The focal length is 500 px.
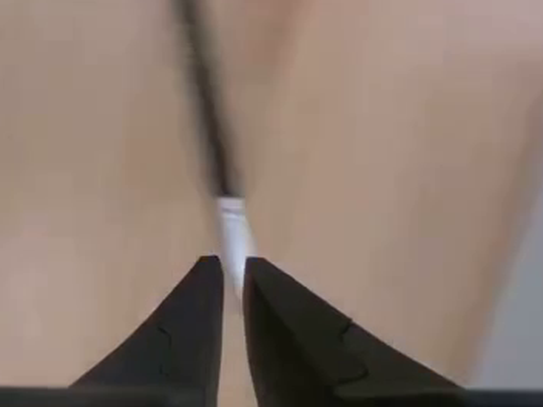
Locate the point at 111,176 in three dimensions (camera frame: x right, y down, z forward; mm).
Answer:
(-49, -8, 149)

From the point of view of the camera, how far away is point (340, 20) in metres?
0.16

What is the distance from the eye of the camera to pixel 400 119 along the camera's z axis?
0.18 meters

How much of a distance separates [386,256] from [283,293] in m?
0.12

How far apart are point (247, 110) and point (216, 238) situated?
0.04m

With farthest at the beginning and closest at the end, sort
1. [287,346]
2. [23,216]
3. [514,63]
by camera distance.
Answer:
[514,63]
[23,216]
[287,346]

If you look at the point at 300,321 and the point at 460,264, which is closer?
the point at 300,321

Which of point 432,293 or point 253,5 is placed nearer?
point 253,5

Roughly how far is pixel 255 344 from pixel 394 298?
121 mm

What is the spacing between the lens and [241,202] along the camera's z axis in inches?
6.59

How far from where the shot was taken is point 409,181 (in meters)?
0.19

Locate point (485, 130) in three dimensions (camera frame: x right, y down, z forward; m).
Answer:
(0.076, -0.026, 0.195)

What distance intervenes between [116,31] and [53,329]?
9.6 centimetres

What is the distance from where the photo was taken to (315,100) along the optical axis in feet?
0.55

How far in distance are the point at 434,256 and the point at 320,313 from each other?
0.14m

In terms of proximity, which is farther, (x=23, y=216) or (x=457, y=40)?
(x=457, y=40)

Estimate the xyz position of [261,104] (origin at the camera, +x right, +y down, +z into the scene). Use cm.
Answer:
(-0.4, -3.1, 16.1)

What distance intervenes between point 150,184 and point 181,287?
7.5 cm

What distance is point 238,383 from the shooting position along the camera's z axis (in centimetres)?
18.7

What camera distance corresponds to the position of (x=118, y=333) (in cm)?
16.3

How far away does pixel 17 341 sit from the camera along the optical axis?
15.1cm

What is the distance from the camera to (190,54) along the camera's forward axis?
0.15m

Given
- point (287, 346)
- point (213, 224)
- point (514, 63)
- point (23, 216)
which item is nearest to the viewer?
point (287, 346)
